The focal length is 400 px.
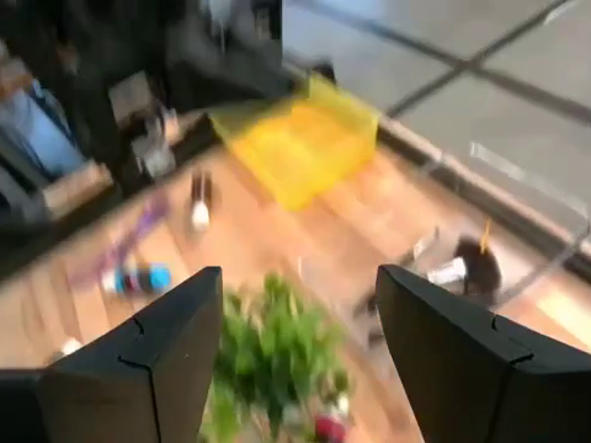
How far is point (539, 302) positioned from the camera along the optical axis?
17.04 inches

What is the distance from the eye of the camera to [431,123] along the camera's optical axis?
72.61 inches

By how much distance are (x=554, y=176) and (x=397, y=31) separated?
132.3 cm

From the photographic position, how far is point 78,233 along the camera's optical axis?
0.70 metres

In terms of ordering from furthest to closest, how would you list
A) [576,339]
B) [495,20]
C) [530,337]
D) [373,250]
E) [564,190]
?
[495,20]
[564,190]
[373,250]
[576,339]
[530,337]

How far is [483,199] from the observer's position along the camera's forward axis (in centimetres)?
51.0

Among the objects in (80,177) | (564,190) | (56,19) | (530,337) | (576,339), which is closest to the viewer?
(530,337)

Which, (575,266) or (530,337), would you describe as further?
(575,266)

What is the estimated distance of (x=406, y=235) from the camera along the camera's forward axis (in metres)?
0.52

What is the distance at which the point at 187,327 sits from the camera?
2.84 inches

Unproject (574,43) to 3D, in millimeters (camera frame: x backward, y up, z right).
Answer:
(-1910, 820, 1282)

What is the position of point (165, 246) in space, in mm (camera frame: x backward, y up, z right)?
(-624, -40, -206)

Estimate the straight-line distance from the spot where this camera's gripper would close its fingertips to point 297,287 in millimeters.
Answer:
414

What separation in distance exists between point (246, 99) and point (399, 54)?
2.23 metres

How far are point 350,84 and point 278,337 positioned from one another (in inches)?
81.08

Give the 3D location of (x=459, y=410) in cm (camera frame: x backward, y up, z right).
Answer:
(-7.2, -3.3, 2.9)

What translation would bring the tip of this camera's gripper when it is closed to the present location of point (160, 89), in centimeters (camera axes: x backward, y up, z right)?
(-13.8, 10.1, -8.9)

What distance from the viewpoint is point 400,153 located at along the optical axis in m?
0.61

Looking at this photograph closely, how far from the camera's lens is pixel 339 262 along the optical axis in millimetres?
525

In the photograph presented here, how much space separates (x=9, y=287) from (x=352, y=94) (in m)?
1.85

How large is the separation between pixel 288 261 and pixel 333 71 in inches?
15.71

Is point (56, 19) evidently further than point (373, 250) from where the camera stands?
No

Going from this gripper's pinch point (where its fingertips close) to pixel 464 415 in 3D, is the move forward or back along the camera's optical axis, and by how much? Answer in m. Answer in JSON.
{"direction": "back", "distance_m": 0.039}

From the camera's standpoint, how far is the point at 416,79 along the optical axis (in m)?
2.06

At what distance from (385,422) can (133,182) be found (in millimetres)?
563

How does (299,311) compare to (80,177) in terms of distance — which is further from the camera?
(80,177)

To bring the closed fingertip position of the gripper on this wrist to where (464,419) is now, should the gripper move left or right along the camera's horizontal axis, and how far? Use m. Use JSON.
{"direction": "right", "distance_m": 0.026}
